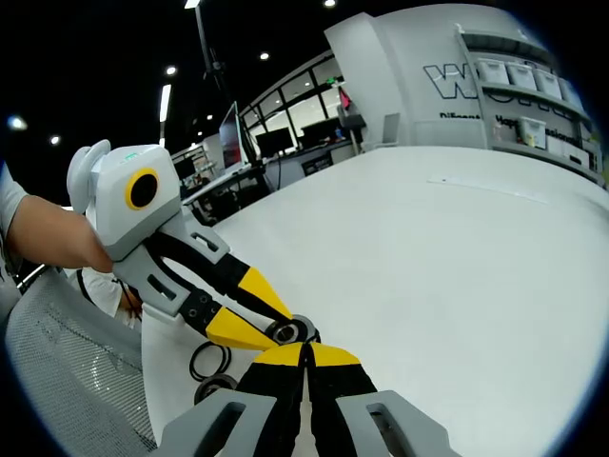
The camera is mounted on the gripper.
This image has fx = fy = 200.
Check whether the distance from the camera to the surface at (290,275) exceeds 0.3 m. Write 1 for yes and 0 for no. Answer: 0
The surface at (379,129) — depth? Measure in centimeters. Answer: approximately 200.4 cm
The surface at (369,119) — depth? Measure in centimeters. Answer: approximately 202.9 cm
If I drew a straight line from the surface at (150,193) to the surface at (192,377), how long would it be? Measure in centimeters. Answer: approximately 15.6 cm
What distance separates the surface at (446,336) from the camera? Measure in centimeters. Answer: approximately 10.6 cm
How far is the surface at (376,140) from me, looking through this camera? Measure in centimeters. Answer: approximately 211.5 cm
